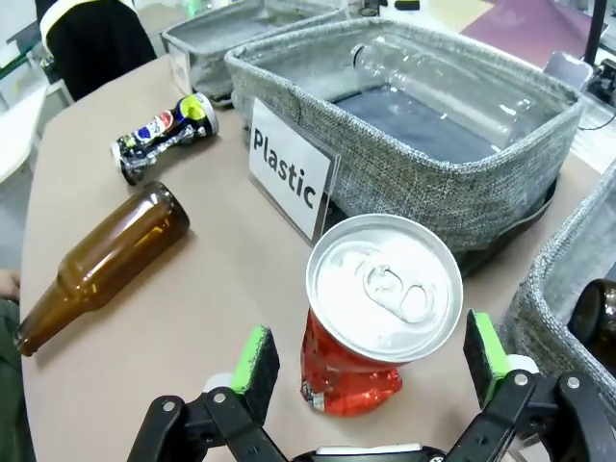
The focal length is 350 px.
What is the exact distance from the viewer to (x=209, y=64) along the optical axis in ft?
1.25

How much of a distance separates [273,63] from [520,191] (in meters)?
0.28

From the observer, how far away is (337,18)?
1.352ft

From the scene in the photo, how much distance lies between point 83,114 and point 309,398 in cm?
64.8

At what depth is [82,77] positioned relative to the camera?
99.8 centimetres

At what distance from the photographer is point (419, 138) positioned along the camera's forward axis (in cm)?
32.8

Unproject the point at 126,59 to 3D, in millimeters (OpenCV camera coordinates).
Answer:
(-645, -628, 1008)

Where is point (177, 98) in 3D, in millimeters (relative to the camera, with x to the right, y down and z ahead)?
(-201, -212, 483)

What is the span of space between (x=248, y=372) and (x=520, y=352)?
129 millimetres

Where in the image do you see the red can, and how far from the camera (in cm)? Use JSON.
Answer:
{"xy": [375, 322], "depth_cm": 10.0}

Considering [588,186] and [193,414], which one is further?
[588,186]

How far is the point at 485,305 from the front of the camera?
0.22 meters

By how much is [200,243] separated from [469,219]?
212 millimetres

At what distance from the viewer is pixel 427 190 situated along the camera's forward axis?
16.3 centimetres

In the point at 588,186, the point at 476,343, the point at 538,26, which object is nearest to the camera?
the point at 476,343

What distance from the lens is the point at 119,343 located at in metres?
0.23

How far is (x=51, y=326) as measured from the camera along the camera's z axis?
0.746 feet

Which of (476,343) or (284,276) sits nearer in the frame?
(476,343)
